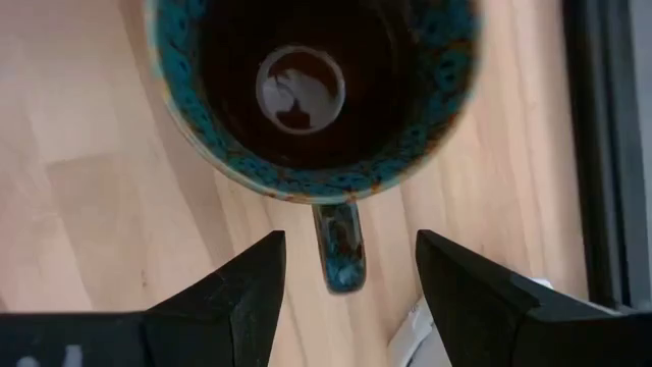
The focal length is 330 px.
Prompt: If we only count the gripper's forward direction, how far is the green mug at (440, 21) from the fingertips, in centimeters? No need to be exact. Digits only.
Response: 3

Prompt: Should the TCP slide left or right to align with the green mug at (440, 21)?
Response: right

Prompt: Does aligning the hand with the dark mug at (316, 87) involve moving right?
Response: no

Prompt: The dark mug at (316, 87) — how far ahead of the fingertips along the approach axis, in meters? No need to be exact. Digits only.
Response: 0.11

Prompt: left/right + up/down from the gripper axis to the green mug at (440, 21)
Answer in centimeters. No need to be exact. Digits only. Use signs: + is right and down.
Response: [3, -7]

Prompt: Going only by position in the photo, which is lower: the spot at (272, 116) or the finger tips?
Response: the finger tips

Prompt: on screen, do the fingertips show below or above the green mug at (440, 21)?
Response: below

